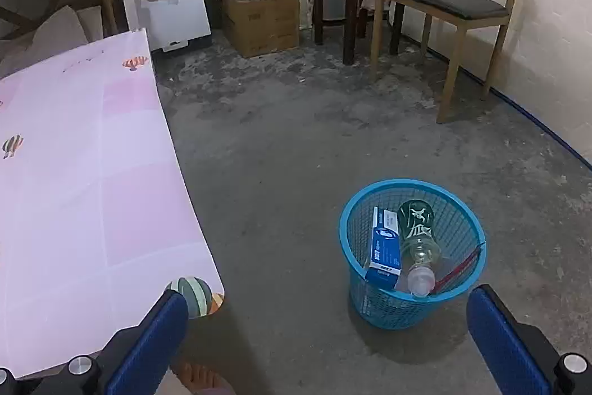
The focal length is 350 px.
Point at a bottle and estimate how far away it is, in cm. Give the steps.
Position in the image: (414, 214)
Endpoints: (401, 251), (438, 244)
Size in the image = √((438 − 401)² + (251 − 244)²) = 38 px
Physical size ≈ 5.9 cm
Depth = focal length × physical size ÷ size in the image = 350 × 5.9 ÷ 38 = 54.3 cm
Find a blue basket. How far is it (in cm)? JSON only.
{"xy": [458, 232], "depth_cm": 60.7}
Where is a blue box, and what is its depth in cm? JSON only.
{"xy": [383, 265], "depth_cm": 46.6}
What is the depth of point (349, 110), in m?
1.18
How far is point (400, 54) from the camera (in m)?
1.53
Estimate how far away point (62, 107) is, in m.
0.34
